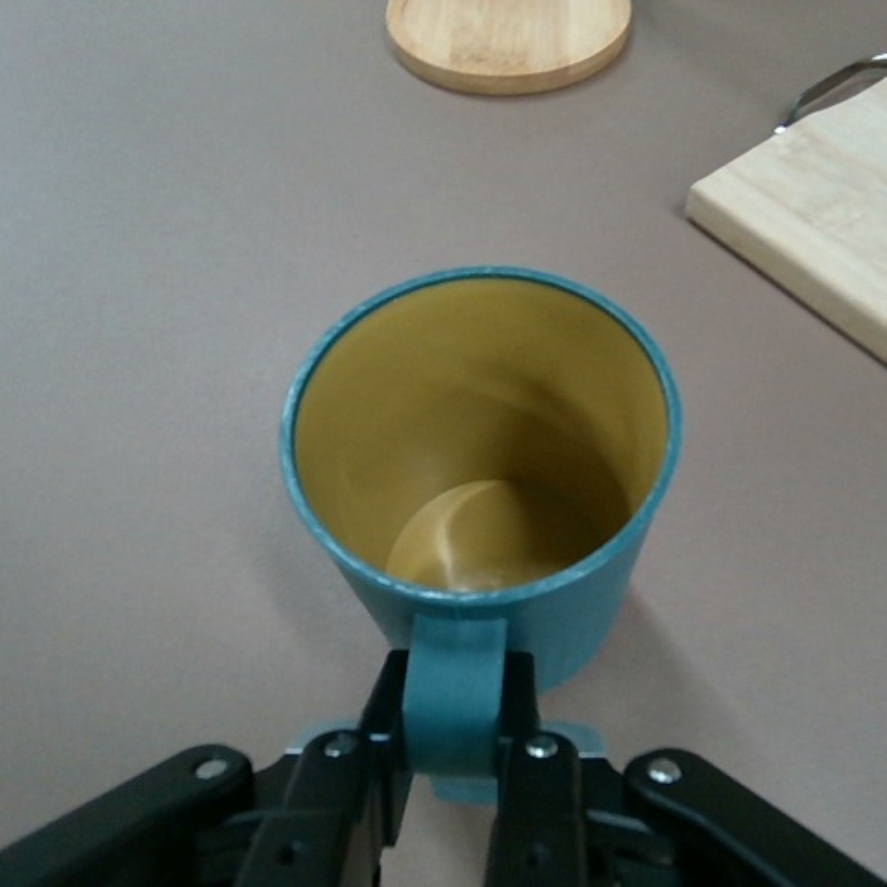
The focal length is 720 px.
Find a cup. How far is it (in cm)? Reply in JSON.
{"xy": [483, 429], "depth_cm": 21.3}
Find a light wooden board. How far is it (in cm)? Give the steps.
Position in the image: (494, 47)
Edges: (394, 47), (621, 47)
Size in the image = 621 - 394 = 227 px
Physical size ≈ 12.3 cm
Distance = focal length × physical size / size in the image = 720 × 12.3 / 227 = 39.0 cm
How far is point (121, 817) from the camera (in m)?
0.100
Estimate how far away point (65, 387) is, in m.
0.284
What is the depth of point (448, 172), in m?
0.344
